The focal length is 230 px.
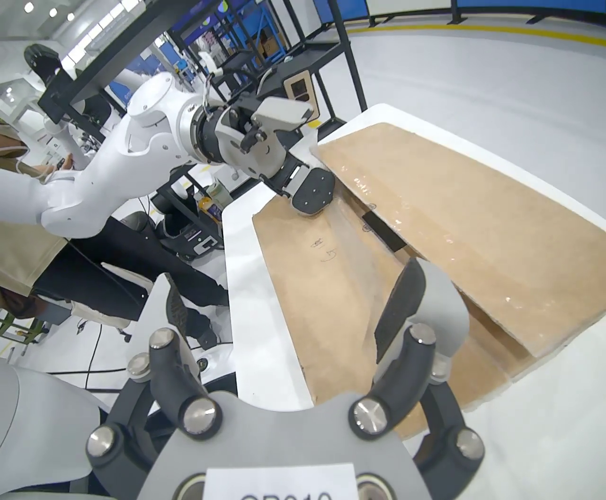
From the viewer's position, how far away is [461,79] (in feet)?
4.781

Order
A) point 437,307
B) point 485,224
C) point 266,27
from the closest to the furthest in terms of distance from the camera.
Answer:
point 437,307, point 485,224, point 266,27

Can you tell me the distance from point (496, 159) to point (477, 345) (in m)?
0.409

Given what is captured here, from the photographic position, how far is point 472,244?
0.545 ft

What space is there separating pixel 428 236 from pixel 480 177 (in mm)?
84

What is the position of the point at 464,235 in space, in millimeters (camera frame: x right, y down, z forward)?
(132, -9, 172)

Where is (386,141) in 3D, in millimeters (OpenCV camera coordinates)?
(116, -134, 285)

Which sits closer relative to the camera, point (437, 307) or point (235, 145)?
point (437, 307)

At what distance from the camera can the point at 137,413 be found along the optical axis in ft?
0.225

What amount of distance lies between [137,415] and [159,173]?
1.040ft

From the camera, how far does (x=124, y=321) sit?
80.5 centimetres

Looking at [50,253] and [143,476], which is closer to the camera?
[143,476]

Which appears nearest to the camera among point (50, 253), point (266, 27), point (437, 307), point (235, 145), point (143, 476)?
point (143, 476)

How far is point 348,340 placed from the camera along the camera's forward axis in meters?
0.178

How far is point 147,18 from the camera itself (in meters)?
0.488

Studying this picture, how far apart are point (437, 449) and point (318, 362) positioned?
0.128m

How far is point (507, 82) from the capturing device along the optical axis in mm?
1251

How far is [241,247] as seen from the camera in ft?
1.874

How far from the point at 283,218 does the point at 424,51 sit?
2607 mm

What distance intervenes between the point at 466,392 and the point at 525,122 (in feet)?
5.316

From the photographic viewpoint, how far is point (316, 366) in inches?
7.05

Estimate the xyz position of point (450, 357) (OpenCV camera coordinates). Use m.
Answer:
(0.055, 0.039, 0.078)

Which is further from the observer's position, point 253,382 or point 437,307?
point 253,382
